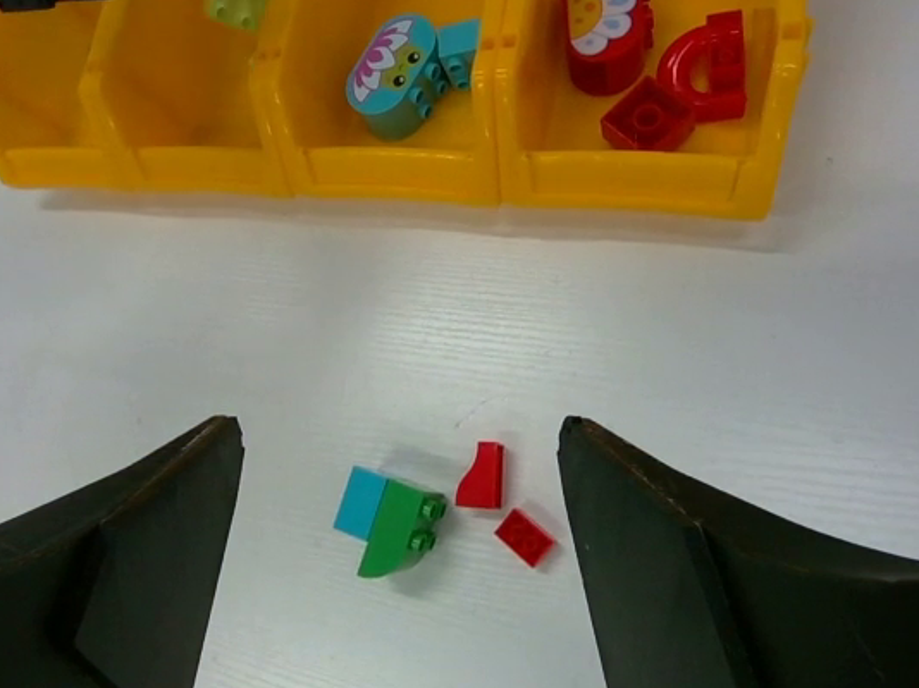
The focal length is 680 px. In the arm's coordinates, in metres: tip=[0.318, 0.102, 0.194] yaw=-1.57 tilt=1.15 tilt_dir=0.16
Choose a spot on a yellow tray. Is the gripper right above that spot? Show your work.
Yellow tray: at (124, 93)
Going straight down, the gripper lands at: (542, 480)
Gap right in the picture ≈ -0.221 m
Gap up in the picture ≈ 0.225 m
Picture right, in the arm's axes = (cos(yaw), sin(yaw)) = (cos(-1.57), sin(-1.57)) = (0.001, -1.000)
Picture up, in the arm's axes = (-sin(yaw), cos(yaw)) = (1.000, 0.001)
Move = gap right * picture right + gap up * picture up = -0.221 * (0.001, -1.000) + 0.225 * (1.000, 0.001) = (0.225, 0.221) m
New position = tip + move = (0.318, 0.102) + (0.225, 0.221) = (0.543, 0.323) m
Length of the move = sqrt(0.225^2 + 0.221^2) = 0.315 m
Lined up (within 0.02 m)? 0.315 >= 0.02, so no
